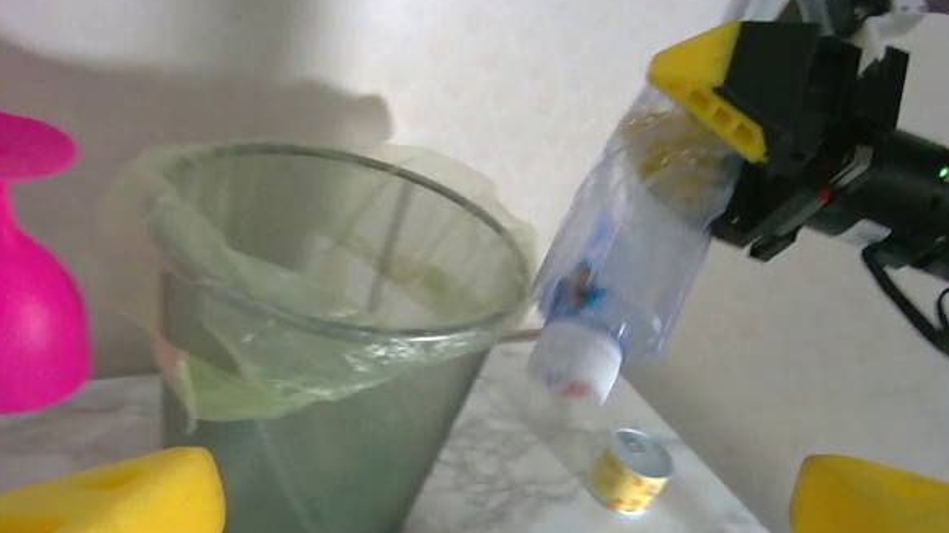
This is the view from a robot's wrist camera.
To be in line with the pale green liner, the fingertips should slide 0.14 m left.
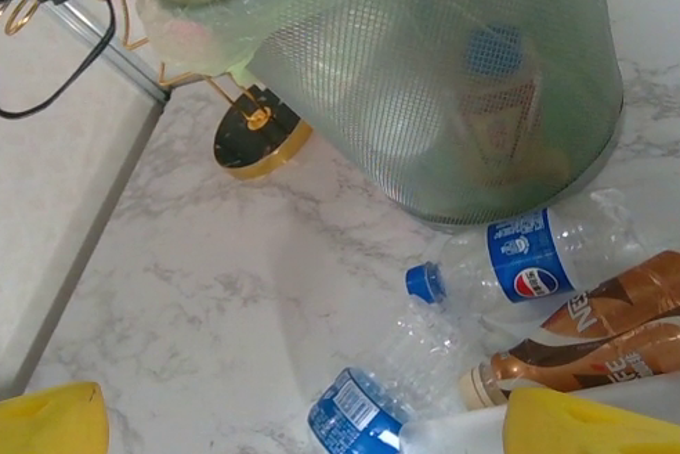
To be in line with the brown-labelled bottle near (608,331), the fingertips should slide 0.17 m right.
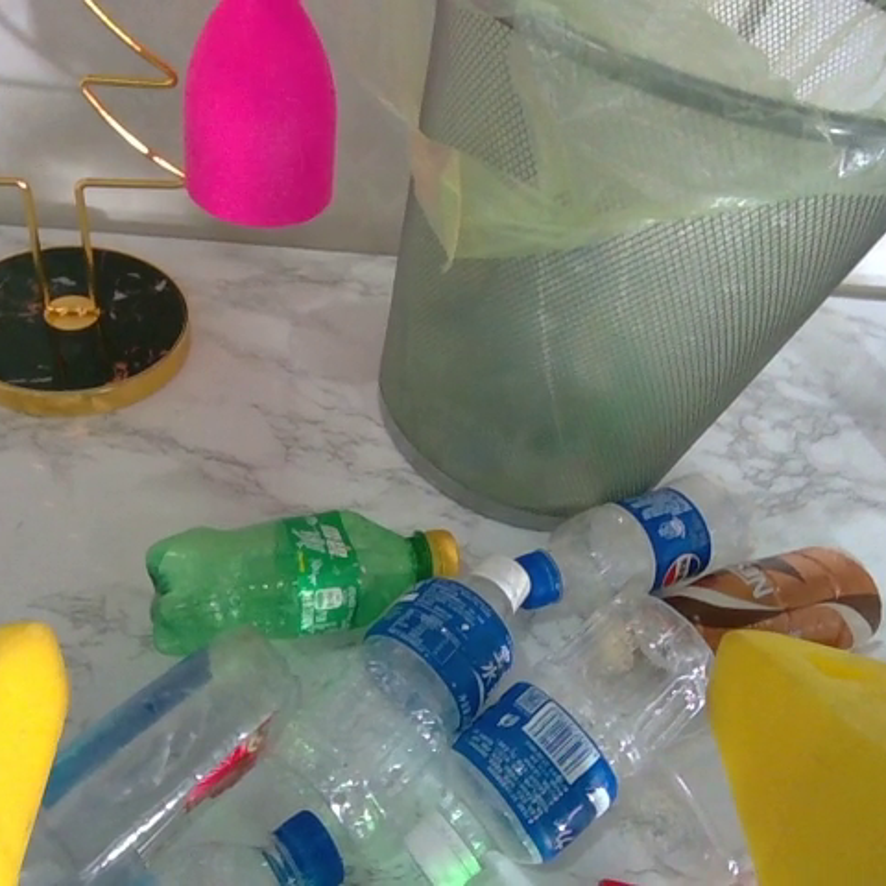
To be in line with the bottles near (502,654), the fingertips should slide 0.05 m right.
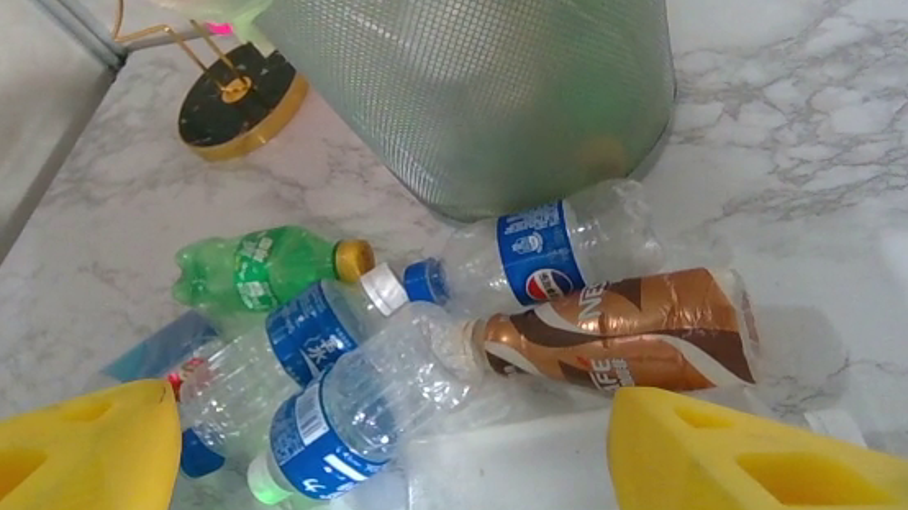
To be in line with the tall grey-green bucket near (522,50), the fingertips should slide 0.06 m right.
